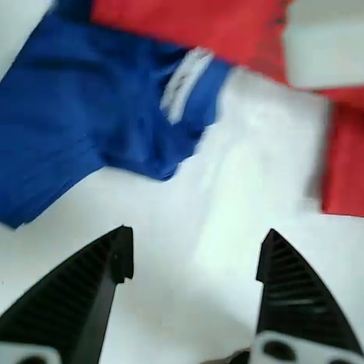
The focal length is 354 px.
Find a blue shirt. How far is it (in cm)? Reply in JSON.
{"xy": [63, 125], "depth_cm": 18.4}
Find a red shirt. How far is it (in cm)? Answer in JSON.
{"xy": [361, 156], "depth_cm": 20.0}
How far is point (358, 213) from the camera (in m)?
0.21
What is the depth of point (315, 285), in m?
0.10
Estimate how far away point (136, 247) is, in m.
0.23
